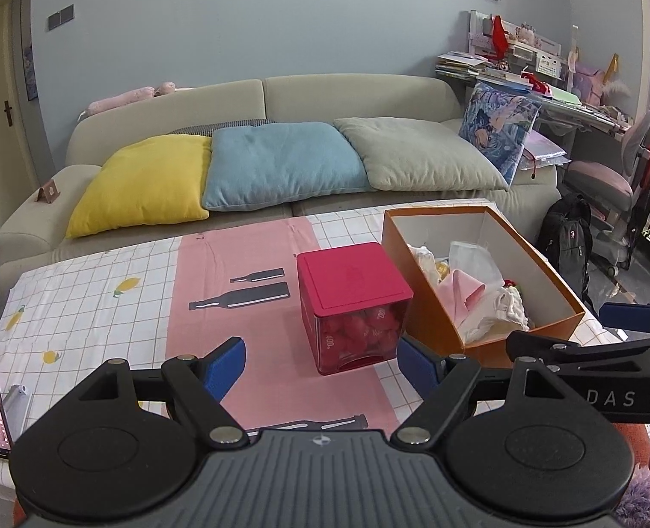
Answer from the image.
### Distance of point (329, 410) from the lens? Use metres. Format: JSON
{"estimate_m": 0.364}

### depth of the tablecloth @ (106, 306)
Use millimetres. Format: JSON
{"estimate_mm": 500}

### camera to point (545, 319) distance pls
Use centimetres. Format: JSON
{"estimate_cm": 40.1}

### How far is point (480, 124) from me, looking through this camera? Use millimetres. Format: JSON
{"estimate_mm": 967}

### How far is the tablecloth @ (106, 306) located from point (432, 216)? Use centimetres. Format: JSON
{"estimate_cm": 62.9}

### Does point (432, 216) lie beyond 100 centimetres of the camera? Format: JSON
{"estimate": false}

